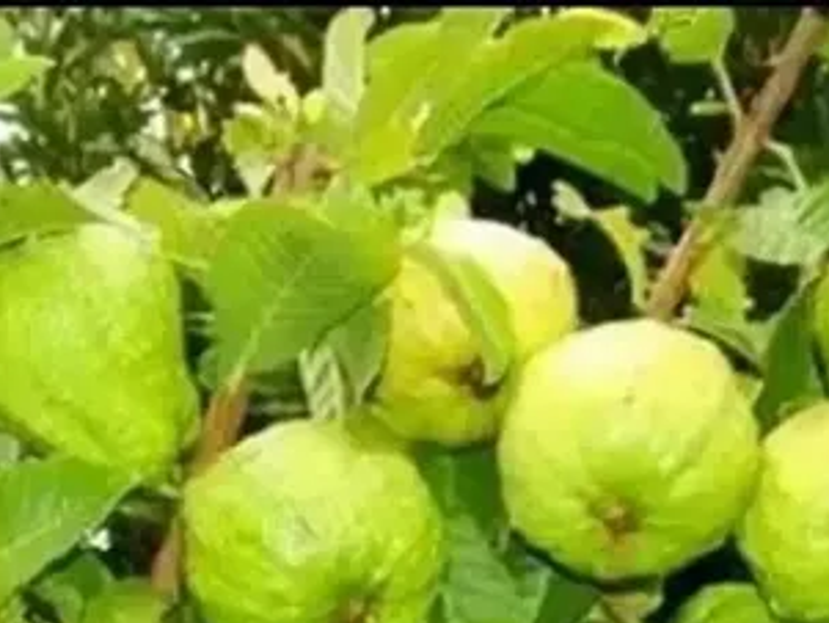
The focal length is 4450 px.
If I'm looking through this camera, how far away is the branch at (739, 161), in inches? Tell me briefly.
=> The camera is separated from the branch at (739, 161) by 49.9in.
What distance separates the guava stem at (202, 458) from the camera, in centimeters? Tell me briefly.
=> From the viewpoint of this photo, the guava stem at (202, 458) is 126.9cm away.
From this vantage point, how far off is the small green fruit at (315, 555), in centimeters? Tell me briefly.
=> Measured from the camera, the small green fruit at (315, 555) is 123.8cm away.
